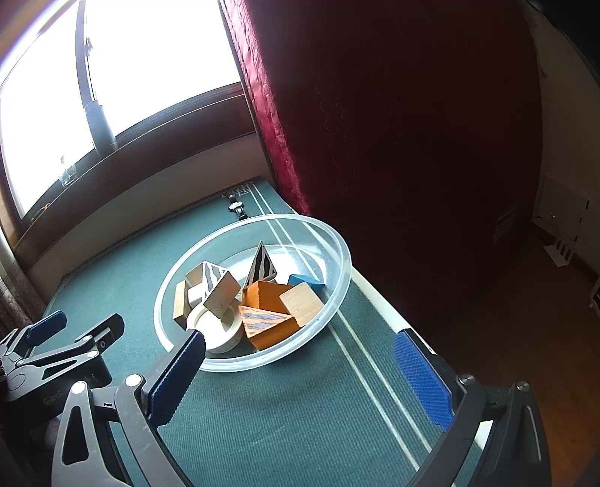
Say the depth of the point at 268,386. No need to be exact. 18 cm
